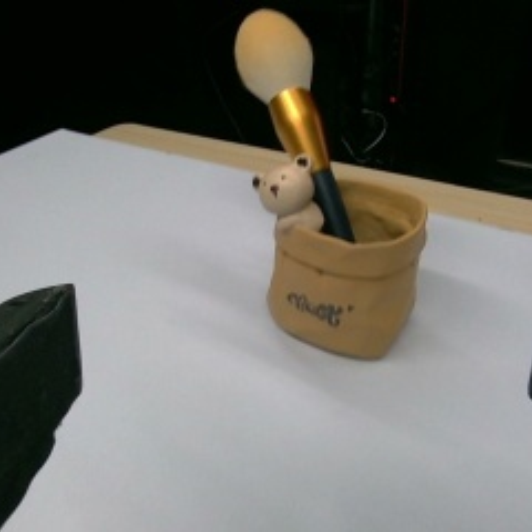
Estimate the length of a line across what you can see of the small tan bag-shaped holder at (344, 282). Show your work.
True size ~ 9.6 cm
Edge pixels: (332, 351), (360, 183)
Size in pixels = sqrt((360 - 332)**2 + (351 - 183)**2) = 170 px
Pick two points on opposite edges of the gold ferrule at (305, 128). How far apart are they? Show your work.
True size ~ 2.2 cm
Edge pixels: (280, 137), (320, 124)
Size in pixels = sqrt((320 - 280)**2 + (137 - 124)**2) = 42 px
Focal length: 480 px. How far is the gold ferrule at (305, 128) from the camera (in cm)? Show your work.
Depth = focal length * true size / size in pixels = 480 * 2.2 / 42 = 25.1 cm
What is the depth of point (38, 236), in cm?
41.7
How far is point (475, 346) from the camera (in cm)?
26.3
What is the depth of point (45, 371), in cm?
7.5
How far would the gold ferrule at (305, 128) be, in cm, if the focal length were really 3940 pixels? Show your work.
Depth = focal length * true size / size in pixels = 3940 * 2.2 / 42 = 206.4 cm
